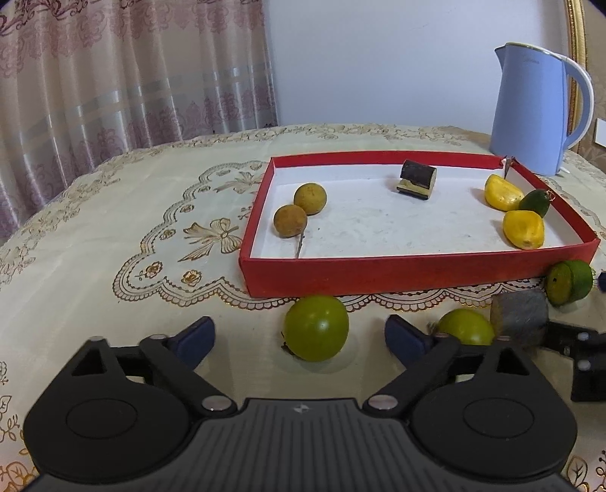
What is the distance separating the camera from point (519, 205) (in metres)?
0.228

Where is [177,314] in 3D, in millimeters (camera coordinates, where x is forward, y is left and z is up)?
(178, 84, -43)

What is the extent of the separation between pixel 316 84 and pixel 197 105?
1.750ft

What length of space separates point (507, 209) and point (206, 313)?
304 millimetres

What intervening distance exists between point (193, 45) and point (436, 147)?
918 mm

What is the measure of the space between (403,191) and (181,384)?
275mm

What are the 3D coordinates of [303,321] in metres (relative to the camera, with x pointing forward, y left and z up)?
(0.137, -0.001, -0.035)

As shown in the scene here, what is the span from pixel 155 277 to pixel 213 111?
101.7 cm

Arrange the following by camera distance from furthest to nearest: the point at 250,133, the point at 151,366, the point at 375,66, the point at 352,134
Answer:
1. the point at 375,66
2. the point at 250,133
3. the point at 352,134
4. the point at 151,366

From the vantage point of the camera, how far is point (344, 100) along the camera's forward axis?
3.622ft

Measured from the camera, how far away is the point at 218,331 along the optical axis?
0.166 metres

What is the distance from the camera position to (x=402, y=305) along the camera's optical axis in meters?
0.172

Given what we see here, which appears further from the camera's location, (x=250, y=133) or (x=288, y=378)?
(x=250, y=133)

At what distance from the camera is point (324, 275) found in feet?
0.551

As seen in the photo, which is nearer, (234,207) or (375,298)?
(375,298)

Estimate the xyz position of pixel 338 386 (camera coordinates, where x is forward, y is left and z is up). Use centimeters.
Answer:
(13.2, -1.9, -6.9)

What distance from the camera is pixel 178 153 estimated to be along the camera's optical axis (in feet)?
1.643

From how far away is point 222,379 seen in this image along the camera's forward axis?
0.138 metres

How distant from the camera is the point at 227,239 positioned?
24.5cm

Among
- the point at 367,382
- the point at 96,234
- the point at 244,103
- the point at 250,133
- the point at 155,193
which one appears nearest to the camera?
the point at 367,382

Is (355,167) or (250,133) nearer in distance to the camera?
(355,167)

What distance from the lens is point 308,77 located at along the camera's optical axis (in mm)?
1092

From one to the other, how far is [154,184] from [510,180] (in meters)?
0.512
